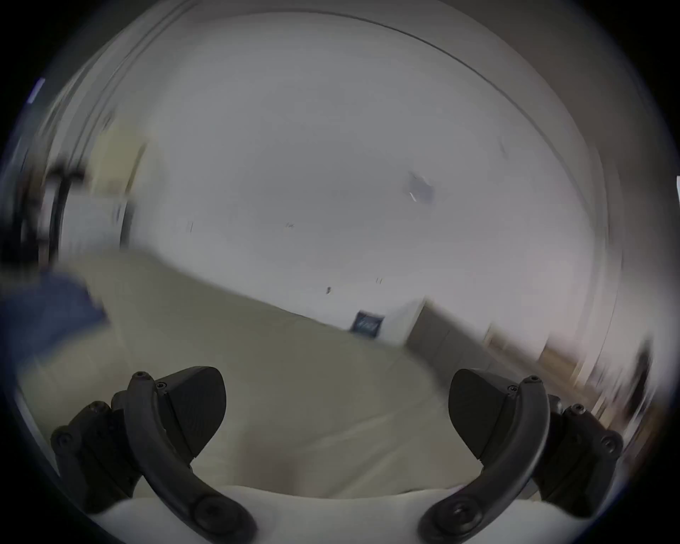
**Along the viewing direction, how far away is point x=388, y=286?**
122.4 centimeters

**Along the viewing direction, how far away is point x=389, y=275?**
121.2 centimeters

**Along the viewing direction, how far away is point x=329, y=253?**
114.7 centimeters

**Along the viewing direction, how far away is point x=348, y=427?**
44.5 centimeters

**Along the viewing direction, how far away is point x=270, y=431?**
34.0 centimeters

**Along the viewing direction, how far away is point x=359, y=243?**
116.0 centimeters

